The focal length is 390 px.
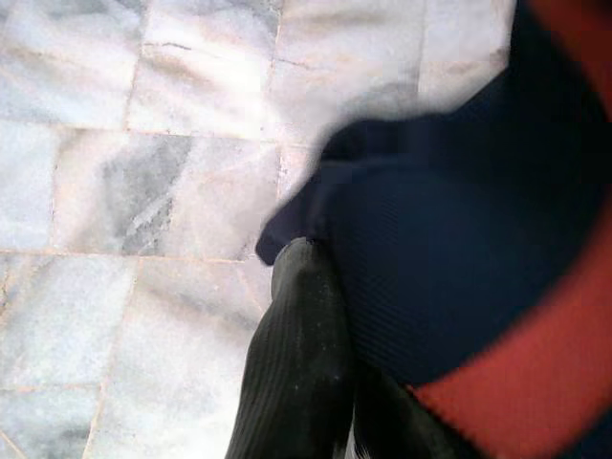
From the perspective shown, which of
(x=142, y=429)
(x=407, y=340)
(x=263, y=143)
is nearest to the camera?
(x=407, y=340)

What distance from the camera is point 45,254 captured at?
69.5cm

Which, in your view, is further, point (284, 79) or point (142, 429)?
point (284, 79)

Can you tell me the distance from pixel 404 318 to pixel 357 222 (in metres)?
0.021

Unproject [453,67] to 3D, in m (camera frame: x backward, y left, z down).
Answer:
(-0.875, -0.322, -0.368)

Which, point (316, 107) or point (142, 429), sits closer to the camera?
point (142, 429)

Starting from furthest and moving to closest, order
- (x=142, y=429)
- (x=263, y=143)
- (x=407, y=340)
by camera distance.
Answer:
(x=263, y=143)
(x=142, y=429)
(x=407, y=340)

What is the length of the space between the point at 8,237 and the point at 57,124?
0.761 feet

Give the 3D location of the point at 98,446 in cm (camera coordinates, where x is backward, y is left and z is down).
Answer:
(-65.0, 36.1, 36.8)

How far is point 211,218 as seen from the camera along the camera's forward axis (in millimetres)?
742

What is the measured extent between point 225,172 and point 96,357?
1.332ft

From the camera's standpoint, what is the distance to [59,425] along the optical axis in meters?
0.650

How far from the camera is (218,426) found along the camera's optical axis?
669mm

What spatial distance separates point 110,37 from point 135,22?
0.061 metres

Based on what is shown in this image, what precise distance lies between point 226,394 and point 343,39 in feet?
2.507

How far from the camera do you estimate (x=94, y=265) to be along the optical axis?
27.59 inches

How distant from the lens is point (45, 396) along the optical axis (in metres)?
0.656

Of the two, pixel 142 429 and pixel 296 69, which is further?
pixel 296 69

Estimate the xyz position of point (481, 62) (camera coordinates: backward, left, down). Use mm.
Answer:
(-884, -389, -383)

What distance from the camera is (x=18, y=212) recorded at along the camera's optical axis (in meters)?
0.705

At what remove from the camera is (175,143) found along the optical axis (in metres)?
0.761

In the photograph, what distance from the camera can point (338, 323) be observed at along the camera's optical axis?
61 mm

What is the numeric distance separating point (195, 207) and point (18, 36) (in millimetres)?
517
